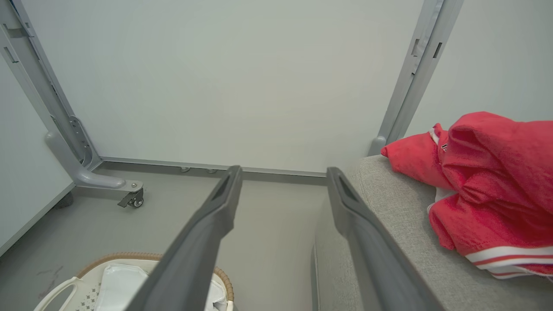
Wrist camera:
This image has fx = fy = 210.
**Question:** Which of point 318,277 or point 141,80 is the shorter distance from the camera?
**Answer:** point 318,277

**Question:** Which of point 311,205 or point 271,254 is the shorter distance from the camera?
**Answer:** point 271,254

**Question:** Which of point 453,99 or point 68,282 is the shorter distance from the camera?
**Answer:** point 68,282

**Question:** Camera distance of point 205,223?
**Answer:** 7.7 cm

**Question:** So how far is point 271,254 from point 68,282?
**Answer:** 41.8 cm

